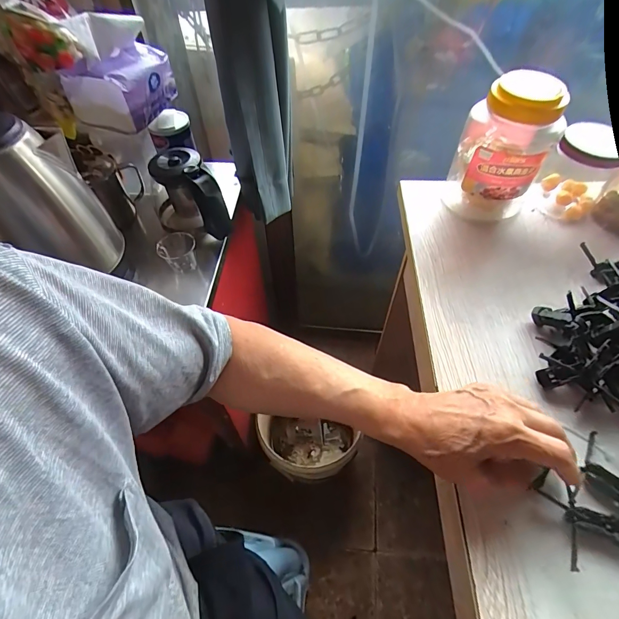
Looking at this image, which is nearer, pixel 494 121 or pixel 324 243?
pixel 494 121

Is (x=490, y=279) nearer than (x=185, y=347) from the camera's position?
No

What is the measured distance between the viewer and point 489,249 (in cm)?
52.1

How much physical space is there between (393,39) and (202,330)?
846 mm

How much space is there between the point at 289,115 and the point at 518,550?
650mm

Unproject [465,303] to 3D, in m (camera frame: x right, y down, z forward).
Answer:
(0.194, -0.007, 0.456)

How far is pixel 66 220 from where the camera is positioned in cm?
45.0

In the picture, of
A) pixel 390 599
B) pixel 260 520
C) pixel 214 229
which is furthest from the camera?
pixel 260 520

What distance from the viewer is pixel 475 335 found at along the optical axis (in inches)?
16.85

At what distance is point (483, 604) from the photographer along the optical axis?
283 mm

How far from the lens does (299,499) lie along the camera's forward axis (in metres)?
1.03

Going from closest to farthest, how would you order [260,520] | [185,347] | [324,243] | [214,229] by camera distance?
[185,347] → [214,229] → [260,520] → [324,243]

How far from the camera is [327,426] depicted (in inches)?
40.97

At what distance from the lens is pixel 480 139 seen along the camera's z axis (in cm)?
50.6

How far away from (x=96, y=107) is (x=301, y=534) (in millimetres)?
1028

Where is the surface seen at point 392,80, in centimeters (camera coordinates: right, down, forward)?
(20.9, -57.7, 92.9)

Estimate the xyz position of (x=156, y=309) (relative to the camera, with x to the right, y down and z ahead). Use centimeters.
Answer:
(-12.6, 0.0, 30.4)

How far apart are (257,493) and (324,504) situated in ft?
0.63

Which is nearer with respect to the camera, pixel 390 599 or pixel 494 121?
pixel 494 121

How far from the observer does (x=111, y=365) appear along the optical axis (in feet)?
0.82

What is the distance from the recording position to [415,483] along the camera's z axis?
1017 mm

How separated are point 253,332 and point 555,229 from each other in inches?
18.36

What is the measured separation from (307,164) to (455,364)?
868 mm
